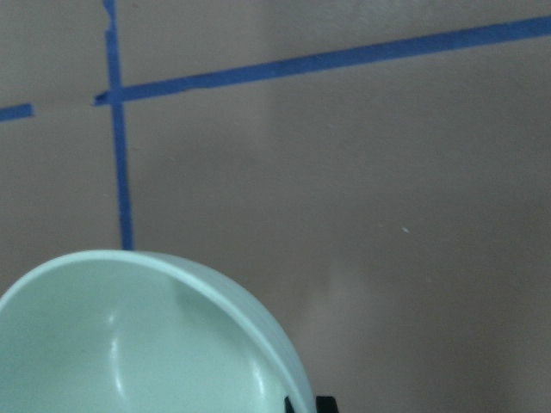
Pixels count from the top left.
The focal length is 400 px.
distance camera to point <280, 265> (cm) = 25
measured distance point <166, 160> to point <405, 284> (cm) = 17
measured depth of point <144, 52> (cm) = 27
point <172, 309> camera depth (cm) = 19
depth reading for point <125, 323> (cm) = 19
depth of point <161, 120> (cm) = 27
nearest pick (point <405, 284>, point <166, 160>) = point <405, 284>
